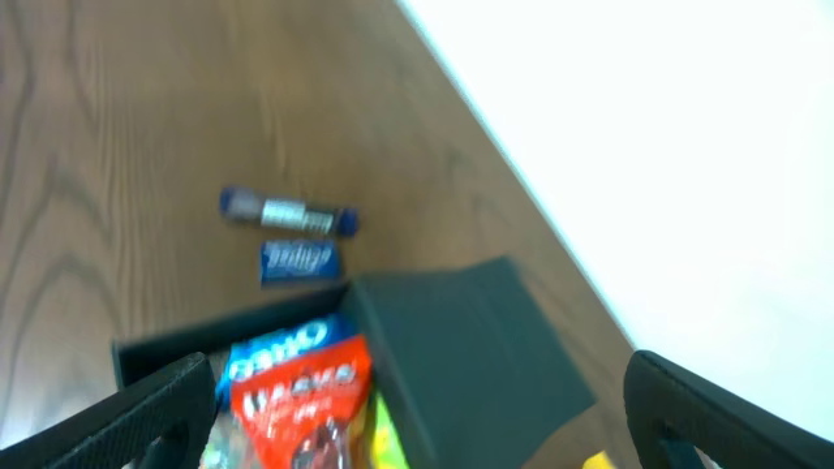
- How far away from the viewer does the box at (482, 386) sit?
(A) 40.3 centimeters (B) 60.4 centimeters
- A
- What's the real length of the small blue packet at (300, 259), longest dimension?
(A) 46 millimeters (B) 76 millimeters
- B
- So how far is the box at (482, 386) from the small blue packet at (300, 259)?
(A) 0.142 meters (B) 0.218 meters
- B
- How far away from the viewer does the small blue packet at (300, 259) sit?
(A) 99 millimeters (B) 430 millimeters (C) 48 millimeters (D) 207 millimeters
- B
